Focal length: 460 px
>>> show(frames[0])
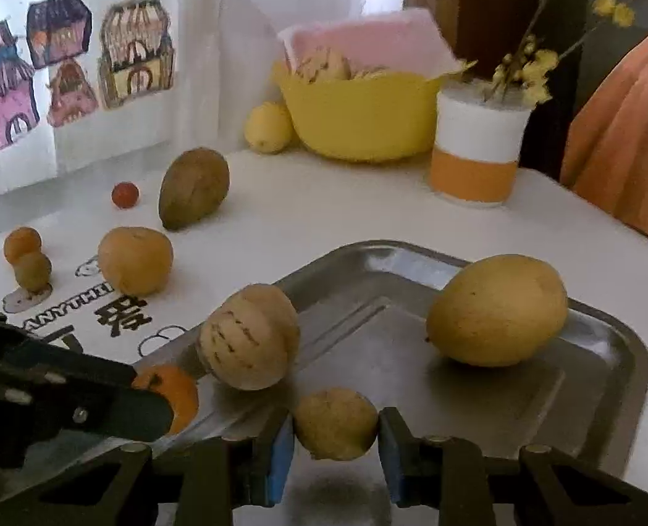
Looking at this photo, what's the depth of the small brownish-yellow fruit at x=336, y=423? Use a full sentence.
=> In camera coordinates, the small brownish-yellow fruit at x=336, y=423 has a depth of 12.7 cm.
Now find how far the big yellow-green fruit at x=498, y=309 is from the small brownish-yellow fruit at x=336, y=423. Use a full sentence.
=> The distance of the small brownish-yellow fruit at x=336, y=423 from the big yellow-green fruit at x=498, y=309 is about 10.0 cm.
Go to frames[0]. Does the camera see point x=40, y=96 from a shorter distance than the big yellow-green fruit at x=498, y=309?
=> Nope.
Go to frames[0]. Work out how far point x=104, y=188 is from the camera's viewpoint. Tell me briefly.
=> Point x=104, y=188 sits 41.6 cm from the camera.
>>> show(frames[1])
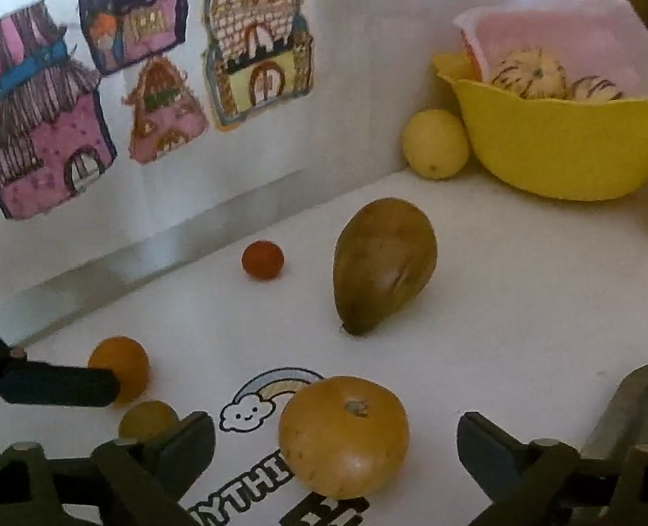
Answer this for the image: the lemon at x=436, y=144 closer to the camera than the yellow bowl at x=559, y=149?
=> Nope.
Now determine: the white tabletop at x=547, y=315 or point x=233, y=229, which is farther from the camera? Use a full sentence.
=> Between point x=233, y=229 and the white tabletop at x=547, y=315, the one that lies farther from the camera is point x=233, y=229.
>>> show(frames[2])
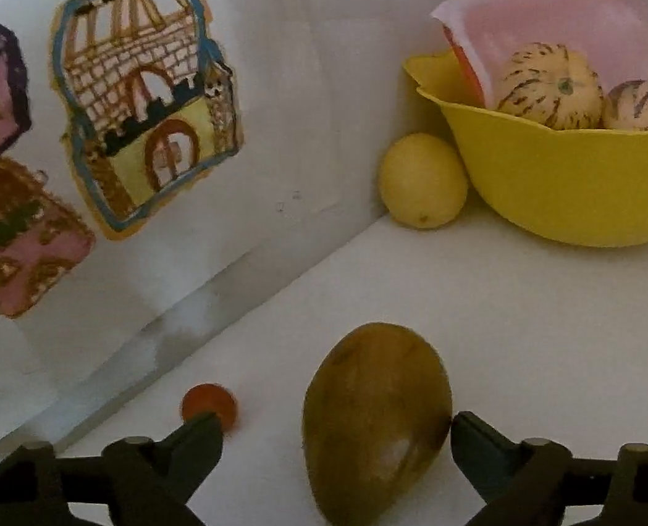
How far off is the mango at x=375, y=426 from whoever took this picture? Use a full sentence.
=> The camera sees the mango at x=375, y=426 at a depth of 13.4 cm.
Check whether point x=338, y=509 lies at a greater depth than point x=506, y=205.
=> Nope.
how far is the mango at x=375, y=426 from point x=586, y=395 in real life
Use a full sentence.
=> Between point x=586, y=395 and the mango at x=375, y=426, the distance is 10.4 cm.
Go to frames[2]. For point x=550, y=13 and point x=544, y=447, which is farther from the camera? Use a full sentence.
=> Seen from the camera, of point x=550, y=13 and point x=544, y=447 the further one is point x=550, y=13.
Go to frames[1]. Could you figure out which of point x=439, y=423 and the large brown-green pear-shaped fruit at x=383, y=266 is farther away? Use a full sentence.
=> Depth comparison of point x=439, y=423 and the large brown-green pear-shaped fruit at x=383, y=266: the farther is the large brown-green pear-shaped fruit at x=383, y=266.
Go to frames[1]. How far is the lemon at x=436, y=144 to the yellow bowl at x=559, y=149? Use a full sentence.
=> The yellow bowl at x=559, y=149 lies at a distance from the lemon at x=436, y=144 of about 10.4 cm.
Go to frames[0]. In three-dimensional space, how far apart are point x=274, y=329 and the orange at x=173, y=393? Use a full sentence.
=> The estimated distance from the orange at x=173, y=393 to point x=274, y=329 is 4.9 cm.
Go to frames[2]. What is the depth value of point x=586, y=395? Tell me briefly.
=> The photo places point x=586, y=395 at a depth of 17.0 cm.
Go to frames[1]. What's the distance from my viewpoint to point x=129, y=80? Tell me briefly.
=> The depth at point x=129, y=80 is 21.7 cm.
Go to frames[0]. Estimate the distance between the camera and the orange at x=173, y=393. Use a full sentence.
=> The camera sees the orange at x=173, y=393 at a depth of 16.3 cm.
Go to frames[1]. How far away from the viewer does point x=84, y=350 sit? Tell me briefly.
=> The camera is separated from point x=84, y=350 by 23.8 cm.
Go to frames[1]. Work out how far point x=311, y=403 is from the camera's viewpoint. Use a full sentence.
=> The estimated depth of point x=311, y=403 from the camera is 15.4 cm.
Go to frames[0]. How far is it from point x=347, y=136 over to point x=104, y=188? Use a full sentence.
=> A straight line from point x=347, y=136 to point x=104, y=188 would be 24.1 cm long.
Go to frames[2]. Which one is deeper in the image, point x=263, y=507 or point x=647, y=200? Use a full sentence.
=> Between point x=647, y=200 and point x=263, y=507, the object deeper in the scene is point x=647, y=200.
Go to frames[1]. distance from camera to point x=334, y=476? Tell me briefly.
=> Looking through the camera, point x=334, y=476 is about 14.2 cm away.
